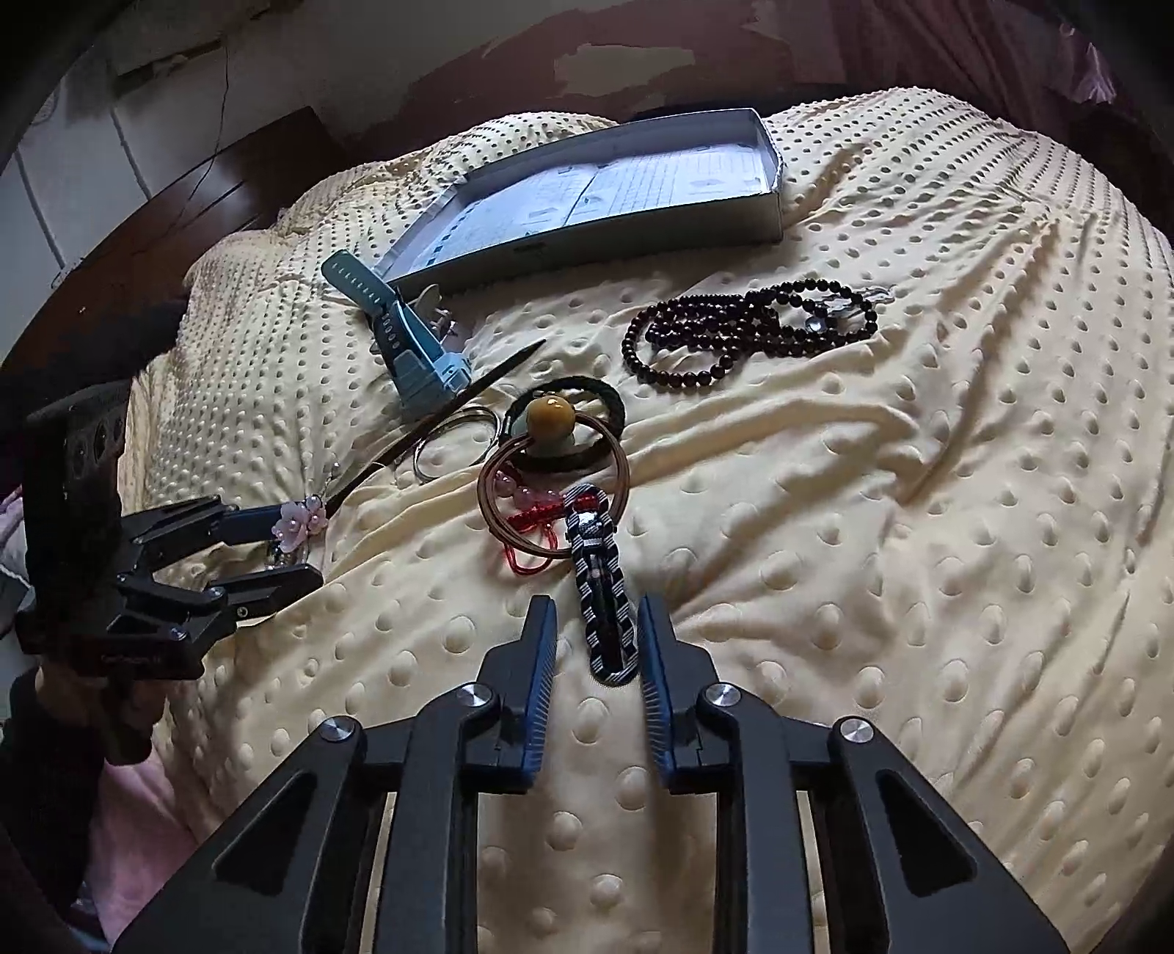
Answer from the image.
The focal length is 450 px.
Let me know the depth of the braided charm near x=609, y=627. 5 in
